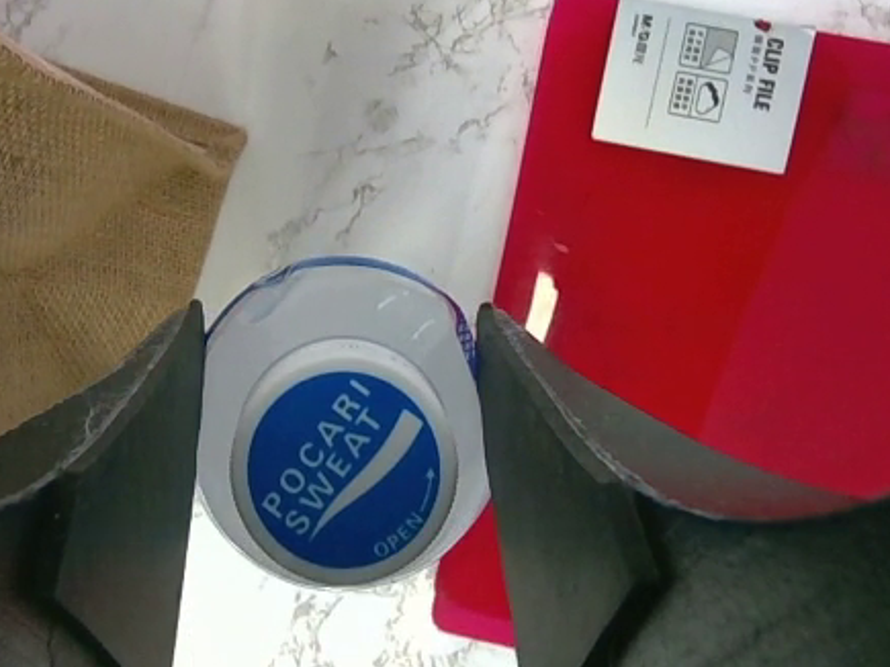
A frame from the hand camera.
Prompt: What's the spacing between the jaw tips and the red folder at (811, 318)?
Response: The fingertips are 22.2 centimeters from the red folder at (811, 318).

